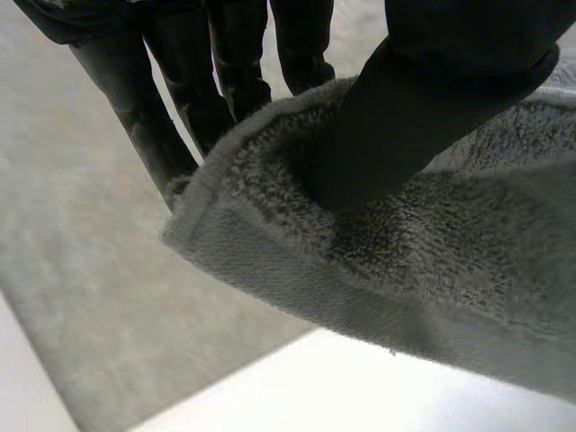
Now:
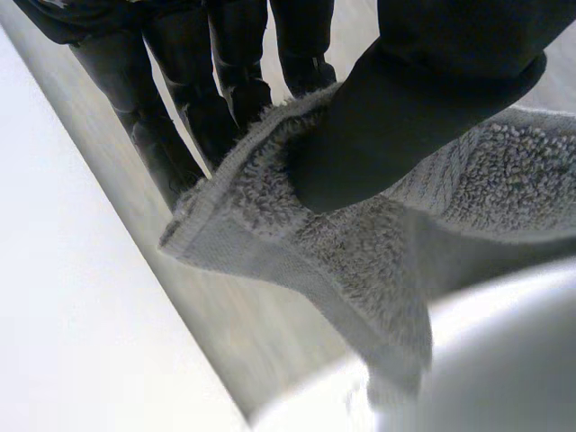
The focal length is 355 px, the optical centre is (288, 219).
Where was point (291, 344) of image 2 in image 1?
[131, 349]
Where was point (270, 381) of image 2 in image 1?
[108, 382]
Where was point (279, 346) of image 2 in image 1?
[120, 352]
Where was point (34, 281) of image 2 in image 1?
out of view
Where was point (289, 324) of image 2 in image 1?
[132, 332]
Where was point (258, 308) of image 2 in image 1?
[104, 317]
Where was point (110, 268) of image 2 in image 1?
out of view
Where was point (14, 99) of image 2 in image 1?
out of view
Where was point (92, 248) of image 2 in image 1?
out of view
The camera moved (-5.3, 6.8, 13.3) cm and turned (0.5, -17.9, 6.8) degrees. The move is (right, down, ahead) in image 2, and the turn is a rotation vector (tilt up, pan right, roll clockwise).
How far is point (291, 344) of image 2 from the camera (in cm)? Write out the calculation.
In image 1: (131, 349)
Lens distortion: small
Corrected for the turn = (131, 349) rotated by (-0.5, 17.9, -6.8) degrees = (265, 353)
Shift in x = 265 − 291 = -26 px
Pixels from centre = 265 − 288 = -23 px
Depth = (focal length × move right − pixels from centre × move ahead) ÷ shift = (355 × (-5.3) − (-23) × 13.3) ÷ (-26) = (-1881.5 − (-305.9)) ÷ (-26) = -1575.6 ÷ (-26) = 60.6 cm
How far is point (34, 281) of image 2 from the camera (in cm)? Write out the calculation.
In image 1: out of view, so can't triangulate
Depth ≈ 49.7 cm
